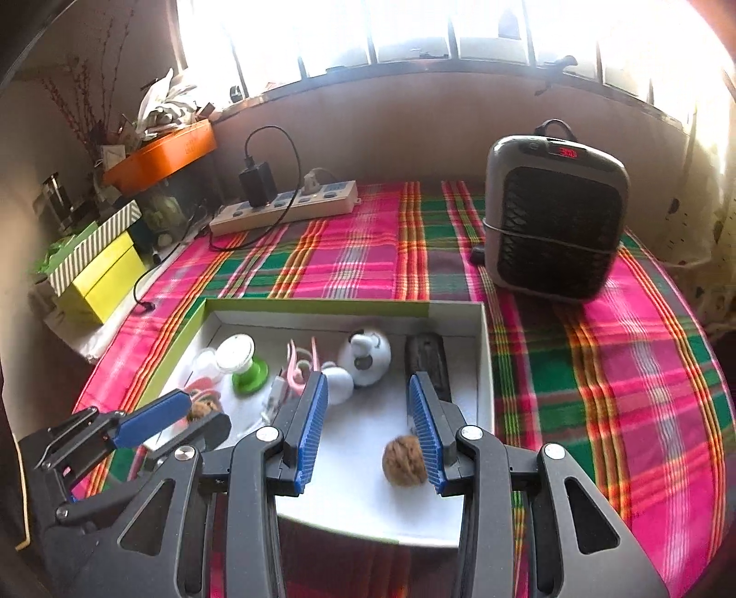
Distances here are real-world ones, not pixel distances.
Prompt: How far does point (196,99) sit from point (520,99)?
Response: 59.7 centimetres

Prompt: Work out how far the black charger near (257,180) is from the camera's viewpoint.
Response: 38.3 centimetres

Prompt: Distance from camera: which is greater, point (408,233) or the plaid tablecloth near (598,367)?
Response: point (408,233)

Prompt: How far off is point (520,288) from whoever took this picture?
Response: 20.8 centimetres

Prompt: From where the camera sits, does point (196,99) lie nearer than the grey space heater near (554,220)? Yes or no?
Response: no

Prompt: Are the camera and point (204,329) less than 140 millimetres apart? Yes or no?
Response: no

